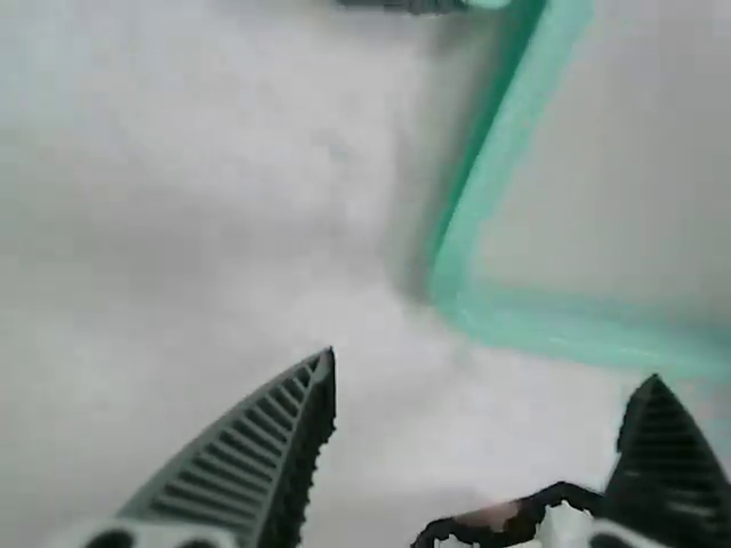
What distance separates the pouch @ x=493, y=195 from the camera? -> approximately 6.7 inches
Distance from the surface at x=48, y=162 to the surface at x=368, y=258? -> approximately 4.1 inches
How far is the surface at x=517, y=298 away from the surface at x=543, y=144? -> approximately 2.3 inches
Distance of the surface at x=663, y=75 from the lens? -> approximately 6.0 inches
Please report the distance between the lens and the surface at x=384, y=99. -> approximately 6.1 inches
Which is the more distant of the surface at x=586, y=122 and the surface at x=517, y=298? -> the surface at x=517, y=298
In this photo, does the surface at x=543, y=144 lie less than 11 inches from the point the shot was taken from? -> yep
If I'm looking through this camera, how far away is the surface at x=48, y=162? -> approximately 6.1 inches
